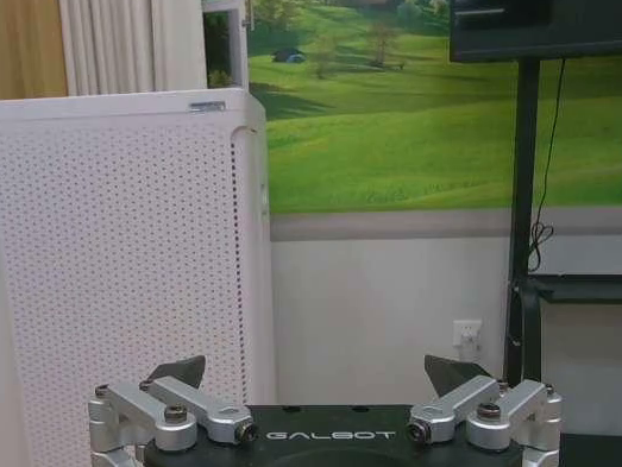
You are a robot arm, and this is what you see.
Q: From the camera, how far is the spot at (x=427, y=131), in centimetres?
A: 139
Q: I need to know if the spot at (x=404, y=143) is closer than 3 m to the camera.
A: Yep
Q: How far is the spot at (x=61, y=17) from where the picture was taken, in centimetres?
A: 126
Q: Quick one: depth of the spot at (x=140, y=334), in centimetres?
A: 96
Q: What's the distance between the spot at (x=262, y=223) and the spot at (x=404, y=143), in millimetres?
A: 559
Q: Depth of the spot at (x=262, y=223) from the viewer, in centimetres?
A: 107
